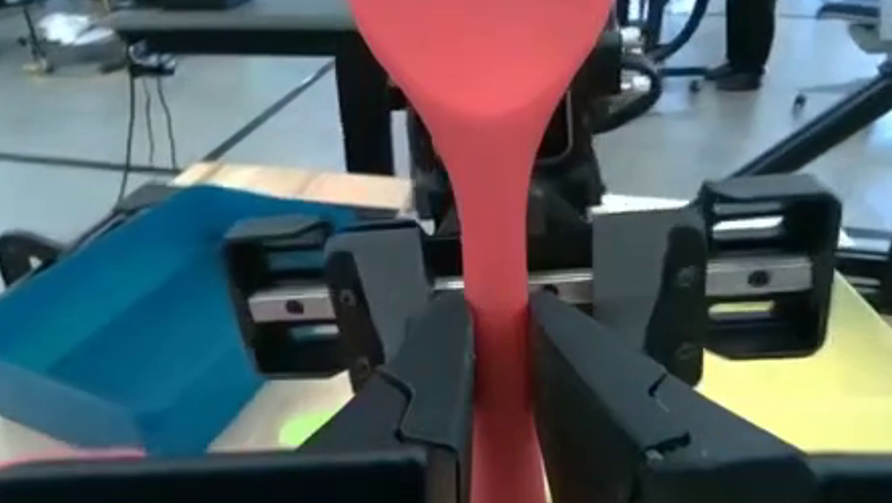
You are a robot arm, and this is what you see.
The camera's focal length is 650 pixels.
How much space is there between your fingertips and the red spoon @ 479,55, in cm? 4.3cm
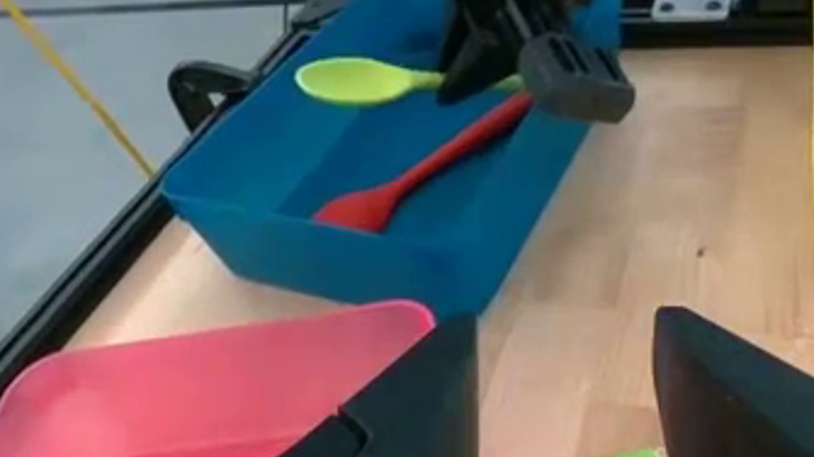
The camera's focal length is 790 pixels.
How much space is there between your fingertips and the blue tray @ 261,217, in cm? 29.0cm
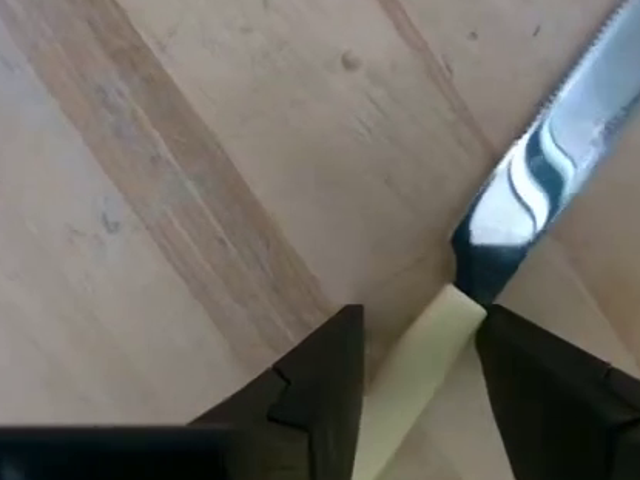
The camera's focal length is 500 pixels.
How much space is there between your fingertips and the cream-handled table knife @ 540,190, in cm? 3.8cm
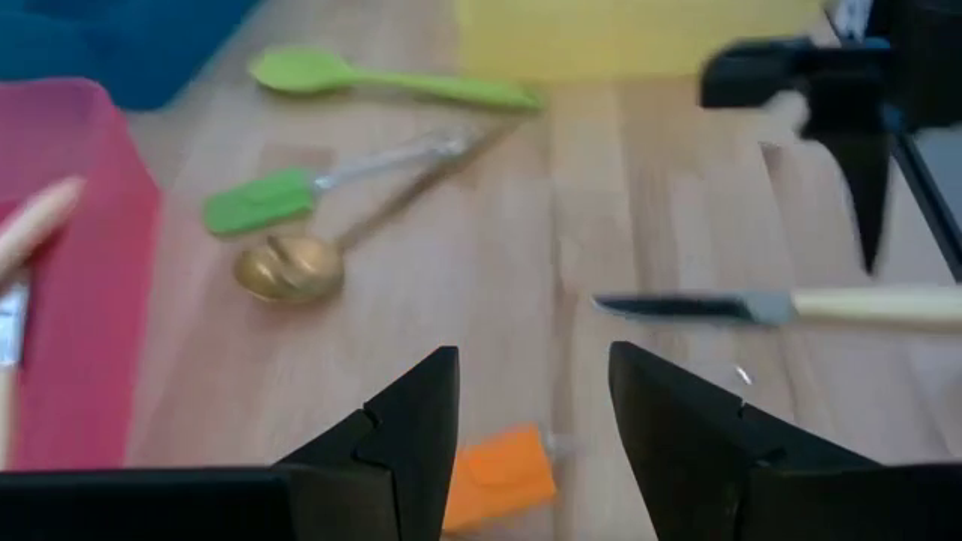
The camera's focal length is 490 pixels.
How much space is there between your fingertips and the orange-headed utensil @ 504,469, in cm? 12.7cm
